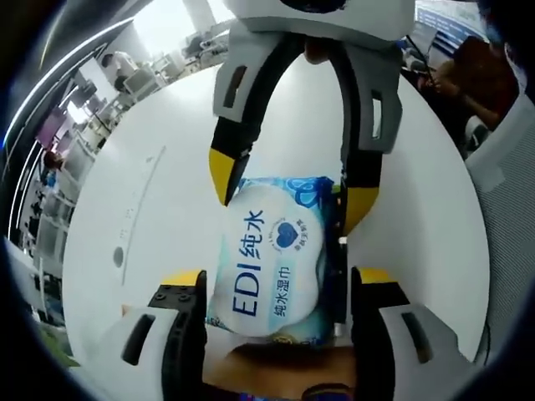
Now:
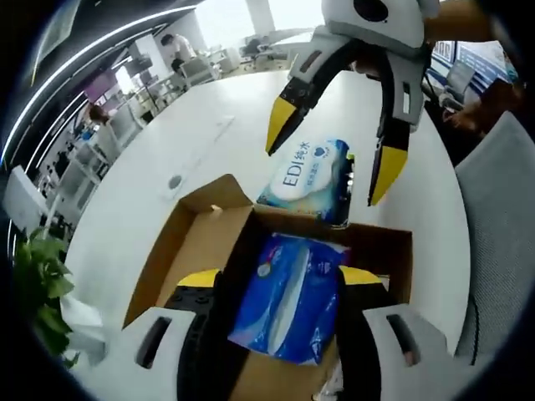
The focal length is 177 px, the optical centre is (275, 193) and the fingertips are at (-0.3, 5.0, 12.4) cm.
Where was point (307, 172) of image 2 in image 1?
[270, 287]
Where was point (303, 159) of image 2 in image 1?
[258, 258]
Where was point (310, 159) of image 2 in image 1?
[271, 257]
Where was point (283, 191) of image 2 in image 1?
[238, 326]
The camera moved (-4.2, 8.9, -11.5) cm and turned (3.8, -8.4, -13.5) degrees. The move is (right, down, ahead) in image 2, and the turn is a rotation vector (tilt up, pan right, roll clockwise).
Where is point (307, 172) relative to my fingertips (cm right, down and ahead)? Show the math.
In image 1: (270, 287)
Lens distortion: small
Without the rotation = (270, 287) rotated by (-3.8, 8.4, 13.5) degrees = (272, 301)
Shift in y = 301 − 172 = 129 px
Pixels from centre = 301 − 193 = 108 px
Depth = (focal length × move down − pixels from centre × move ahead) / shift = (177 × 8.9 − 108 × (-11.5)) / 129 = (1575.3 − (-1242)) / 129 = 2817.3 / 129 = 21.8 cm
Right of the camera = (x − centre x) × depth / focal length = (307 − 275) × 21.8 / 177 = 3.9 cm
Down from the camera = (y − centre y) × depth / focal length = (172 − 193) × 21.8 / 177 = -2.6 cm
Offset = (right, down, depth) − fingertips = (3.9, -2.6, 21.8) − (-0.3, 5.0, 12.4) = (4.2, -7.6, 9.4) cm
Between the fingers? no
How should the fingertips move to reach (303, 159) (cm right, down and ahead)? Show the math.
In image 1: (258, 258)
Lens distortion: small
Without the rotation = (258, 258) rotated by (-3.8, 8.4, 13.5) degrees = (267, 268)
Shift in y = 268 − 159 = 109 px
Pixels from centre = 268 − 193 = 75 px
Depth = (focal length × move down − pixels from centre × move ahead) / shift = (177 × 8.9 − 75 × (-11.5)) / 109 = (1575.3 − (-862.5)) / 109 = 2437.8 / 109 = 22.4 cm
Right of the camera ≈ 3.7 cm
Down from the camera ≈ -4.3 cm
Offset = (right, down, depth) − fingertips = (3.7, -4.3, 22.4) − (-0.3, 5.0, 12.4) = (4.0, -9.3, 10.0) cm
Between the fingers? no
